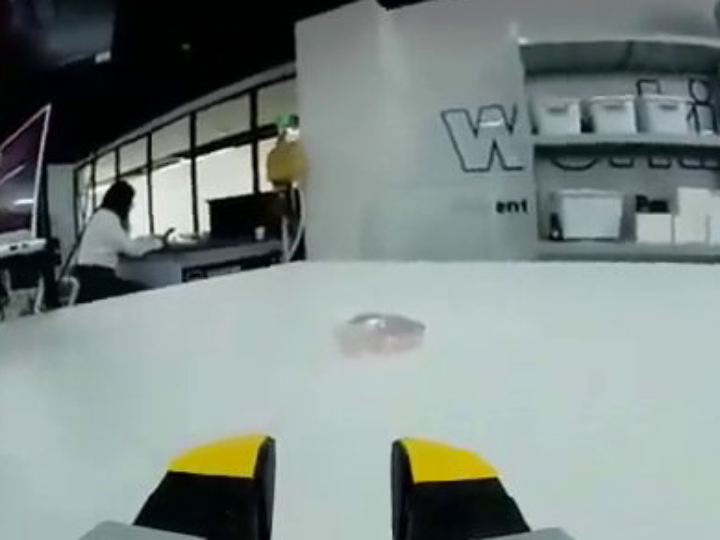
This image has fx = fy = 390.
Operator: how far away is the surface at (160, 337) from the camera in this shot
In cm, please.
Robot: Roughly 43.5 centimetres from the viewpoint.
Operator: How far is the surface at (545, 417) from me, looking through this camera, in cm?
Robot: It's about 22.5 centimetres away.
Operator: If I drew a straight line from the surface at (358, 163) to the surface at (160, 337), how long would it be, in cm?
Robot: roughly 249.9 centimetres
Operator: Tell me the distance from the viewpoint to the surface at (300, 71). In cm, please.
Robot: Close to 282.4 centimetres.
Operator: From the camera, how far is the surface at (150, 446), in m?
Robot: Close to 0.200 metres.
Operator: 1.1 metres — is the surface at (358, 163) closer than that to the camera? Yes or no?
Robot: No
